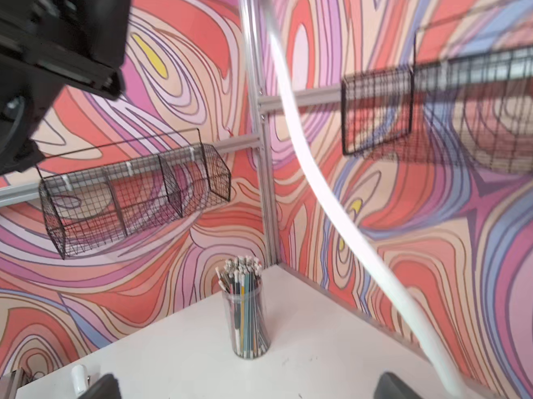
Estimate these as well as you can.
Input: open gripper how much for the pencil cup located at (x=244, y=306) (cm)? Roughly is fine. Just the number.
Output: 7
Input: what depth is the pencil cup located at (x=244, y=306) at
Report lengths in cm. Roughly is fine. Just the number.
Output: 52
